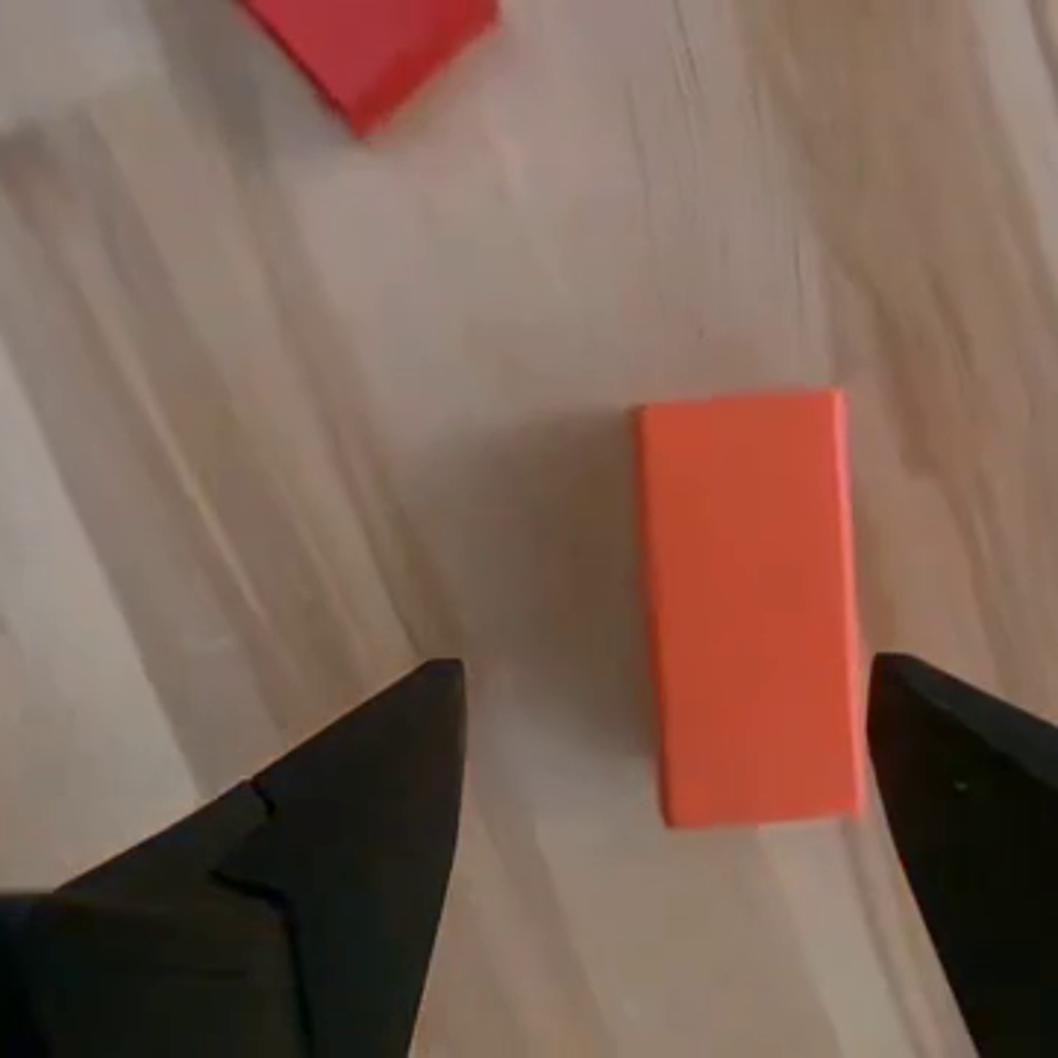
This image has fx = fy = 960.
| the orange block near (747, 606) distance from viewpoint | 13 cm |
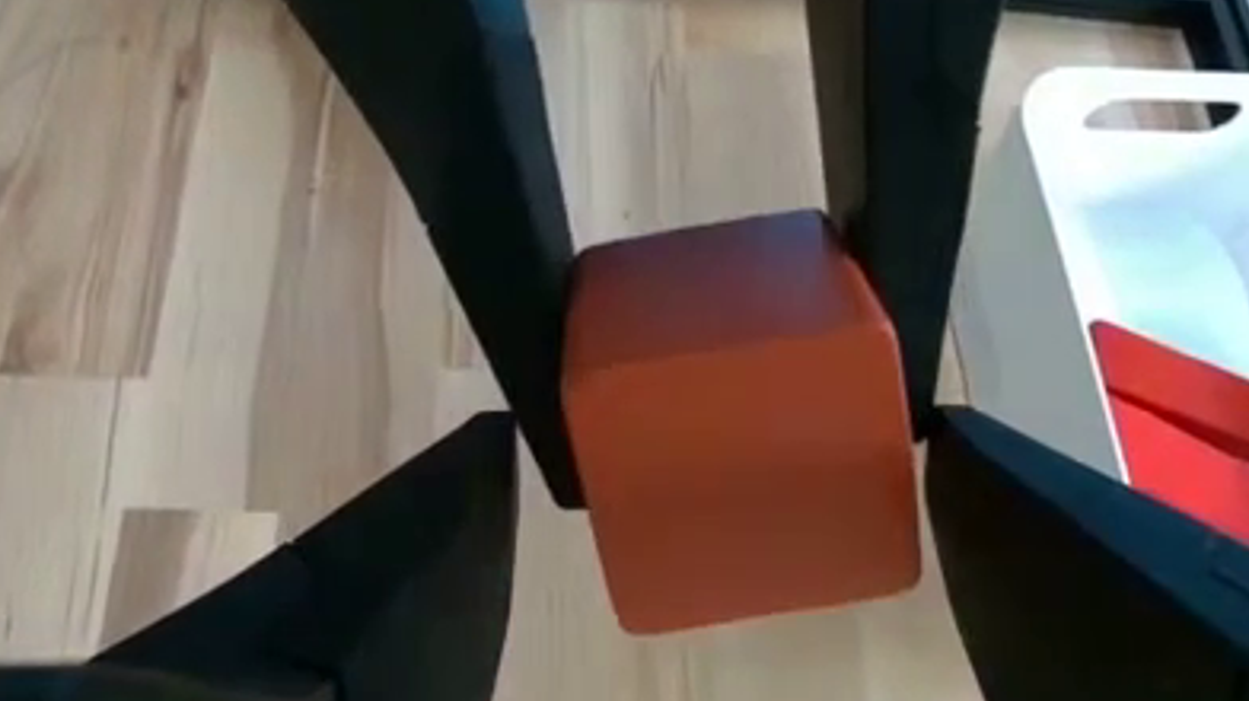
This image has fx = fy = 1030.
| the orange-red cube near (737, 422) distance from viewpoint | 10 cm |
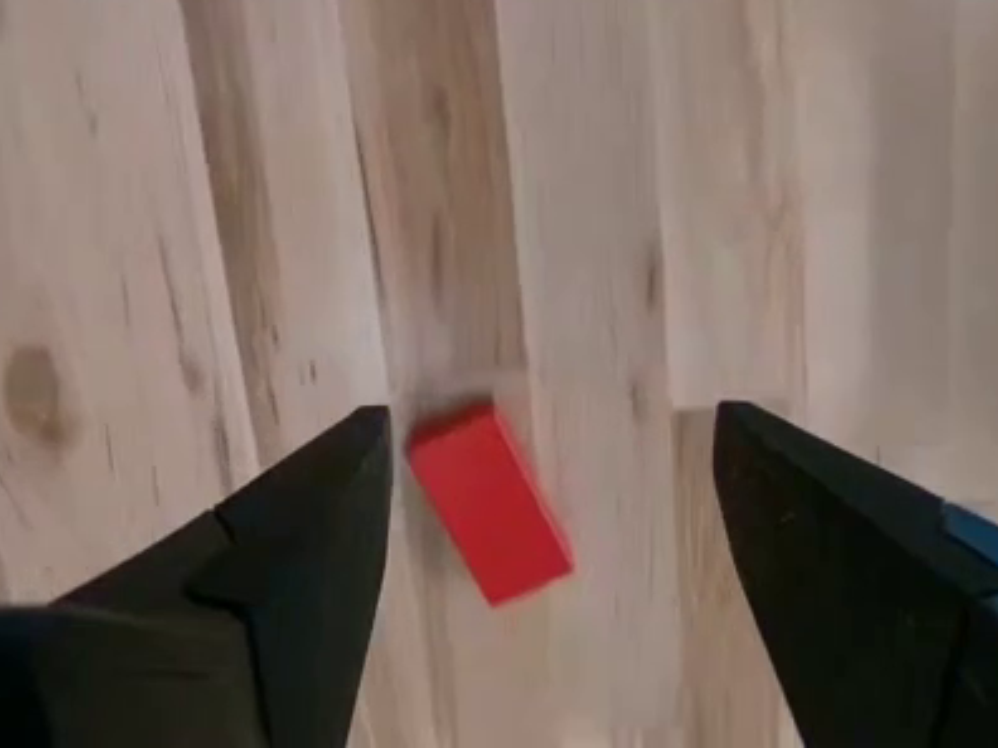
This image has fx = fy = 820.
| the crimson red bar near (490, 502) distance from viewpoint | 25 cm |
